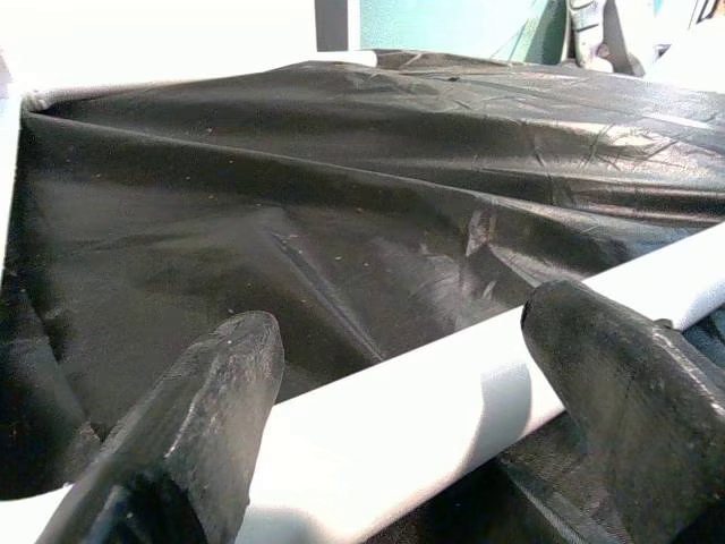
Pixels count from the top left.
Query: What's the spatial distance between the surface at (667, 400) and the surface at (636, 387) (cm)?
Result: 0.5
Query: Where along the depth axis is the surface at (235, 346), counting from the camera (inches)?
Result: 3.1
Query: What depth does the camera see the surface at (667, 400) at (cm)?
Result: 6.3
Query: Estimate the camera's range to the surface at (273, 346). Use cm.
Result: 9.6
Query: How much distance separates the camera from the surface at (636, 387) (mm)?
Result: 69
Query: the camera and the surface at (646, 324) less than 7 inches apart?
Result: yes
